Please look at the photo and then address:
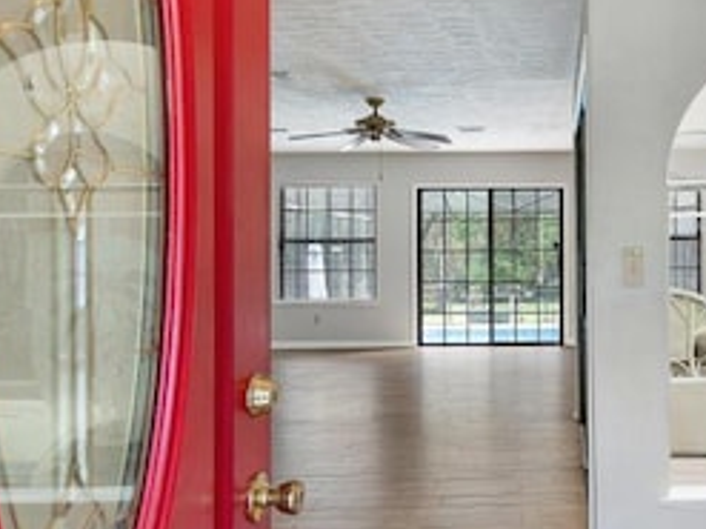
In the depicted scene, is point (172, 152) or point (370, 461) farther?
point (370, 461)

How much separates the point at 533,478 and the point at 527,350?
6593 mm

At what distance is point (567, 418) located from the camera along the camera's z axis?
278 inches

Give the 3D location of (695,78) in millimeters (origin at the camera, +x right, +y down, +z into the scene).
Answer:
(1383, -756, 3629)

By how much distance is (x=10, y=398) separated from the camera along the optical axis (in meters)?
0.83

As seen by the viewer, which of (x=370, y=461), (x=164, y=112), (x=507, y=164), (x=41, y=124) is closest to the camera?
(x=41, y=124)

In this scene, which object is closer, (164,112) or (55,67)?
(55,67)

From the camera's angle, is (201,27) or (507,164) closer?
(201,27)

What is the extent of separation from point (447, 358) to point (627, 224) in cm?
760

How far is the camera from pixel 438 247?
12.7m

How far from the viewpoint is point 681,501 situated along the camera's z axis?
3684 mm

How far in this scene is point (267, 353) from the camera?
1.31 metres

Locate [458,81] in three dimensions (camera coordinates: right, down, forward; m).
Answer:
(0.82, -1.40, 7.18)

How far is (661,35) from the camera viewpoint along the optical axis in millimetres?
3649

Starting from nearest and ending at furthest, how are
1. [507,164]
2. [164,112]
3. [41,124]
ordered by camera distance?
1. [41,124]
2. [164,112]
3. [507,164]

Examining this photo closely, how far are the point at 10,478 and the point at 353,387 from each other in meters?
8.41

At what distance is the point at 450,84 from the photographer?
7328mm

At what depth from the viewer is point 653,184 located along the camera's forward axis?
3.69m

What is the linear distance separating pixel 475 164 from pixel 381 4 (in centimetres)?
759

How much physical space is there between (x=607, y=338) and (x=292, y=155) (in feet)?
30.5

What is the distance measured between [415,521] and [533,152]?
8.29m

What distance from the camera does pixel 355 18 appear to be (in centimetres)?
531

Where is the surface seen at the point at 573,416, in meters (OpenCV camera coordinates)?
(1.69, 1.17, 7.14)
